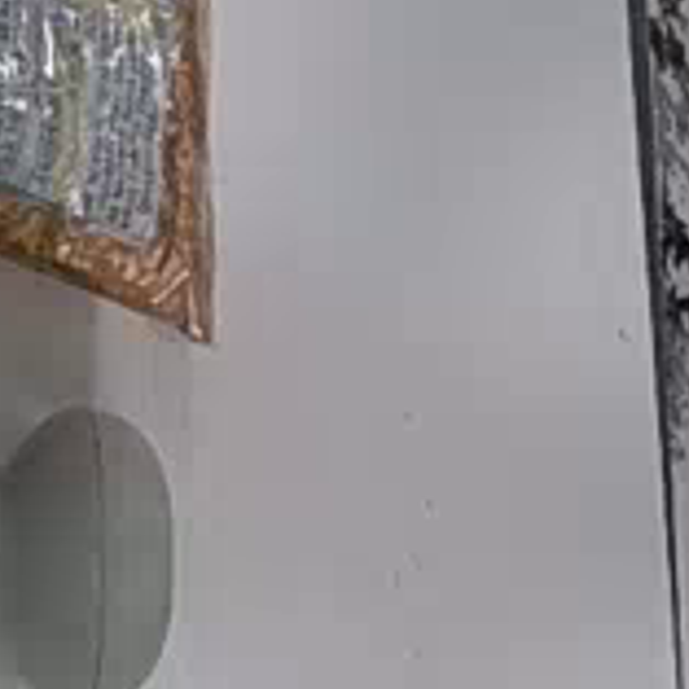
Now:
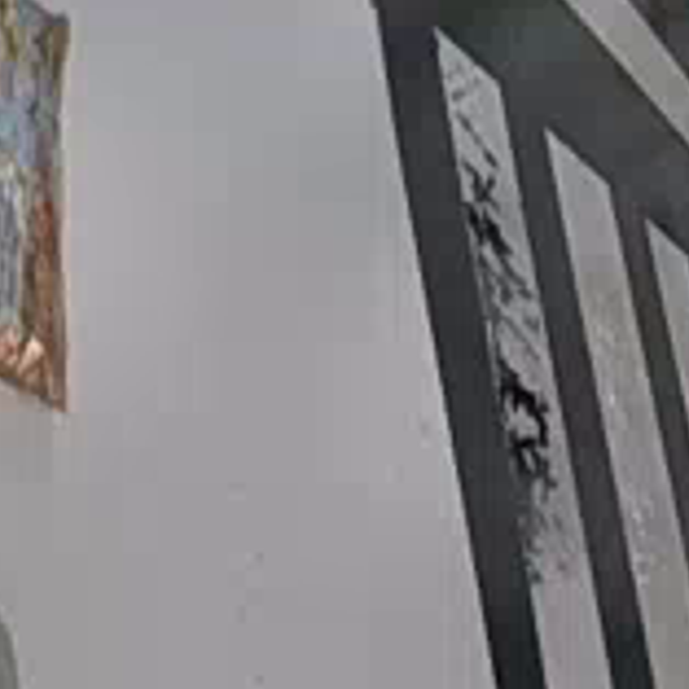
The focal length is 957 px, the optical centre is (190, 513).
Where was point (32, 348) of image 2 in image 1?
[173, 268]
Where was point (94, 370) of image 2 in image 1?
[241, 278]
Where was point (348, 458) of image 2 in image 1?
[535, 376]
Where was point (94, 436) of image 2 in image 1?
[238, 364]
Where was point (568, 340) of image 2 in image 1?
out of view
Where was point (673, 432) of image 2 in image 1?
out of view
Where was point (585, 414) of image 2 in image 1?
out of view
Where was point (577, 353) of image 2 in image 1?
out of view
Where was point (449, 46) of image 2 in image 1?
out of view
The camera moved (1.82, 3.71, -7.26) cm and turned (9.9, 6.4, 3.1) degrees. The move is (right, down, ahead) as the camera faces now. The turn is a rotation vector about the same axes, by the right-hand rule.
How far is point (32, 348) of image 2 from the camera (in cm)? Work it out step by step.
Match in image 1: (173, 268)
Lens distortion: small
With the camera's turn undone = (173, 268) rotated by (-9.9, -6.4, -3.1) degrees = (59, 441)
Shift in y = 441 − 348 = 93 px
Pixels from centre = 441 − 513 = -72 px
Depth = (focal length × move down − pixels from centre × move ahead) / shift = (957 × 3.71 − (-72) × (-7.26)) / 93 = (3550.47 − 522.72) / 93 = 3027.75 / 93 = 32.6 cm
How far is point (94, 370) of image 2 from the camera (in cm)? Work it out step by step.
Match in image 1: (241, 278)
Lens distortion: small
With the camera's turn undone = (241, 278) rotated by (-9.9, -6.4, -3.1) degrees = (126, 448)
Shift in y = 448 − 370 = 78 px
Pixels from centre = 448 − 513 = -65 px
Depth = (focal length × move down − pixels from centre × move ahead) / shift = (957 × 3.71 − (-65) × (-7.26)) / 78 = (3550.47 − 471.9) / 78 = 3078.57 / 78 = 39.5 cm
